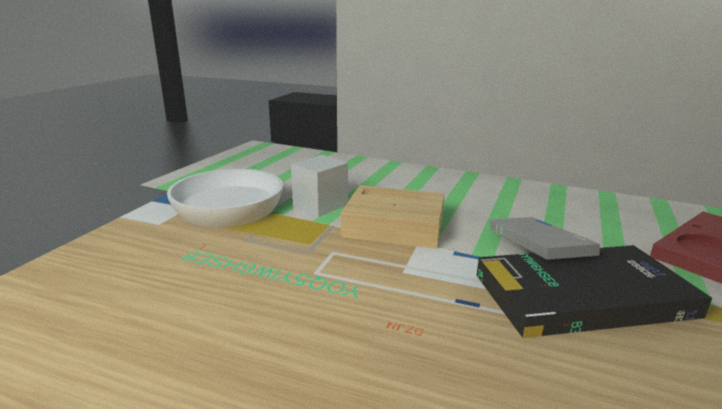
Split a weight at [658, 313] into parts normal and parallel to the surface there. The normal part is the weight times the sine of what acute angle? 0 degrees
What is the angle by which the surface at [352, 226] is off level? 90 degrees
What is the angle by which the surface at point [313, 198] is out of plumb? 0 degrees
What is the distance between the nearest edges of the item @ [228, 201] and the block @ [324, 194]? 1 cm
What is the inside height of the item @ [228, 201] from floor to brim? 2 cm
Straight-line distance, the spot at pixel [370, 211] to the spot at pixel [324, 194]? 7 cm
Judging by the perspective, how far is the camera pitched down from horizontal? 23 degrees
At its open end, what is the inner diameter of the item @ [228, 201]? 11 cm
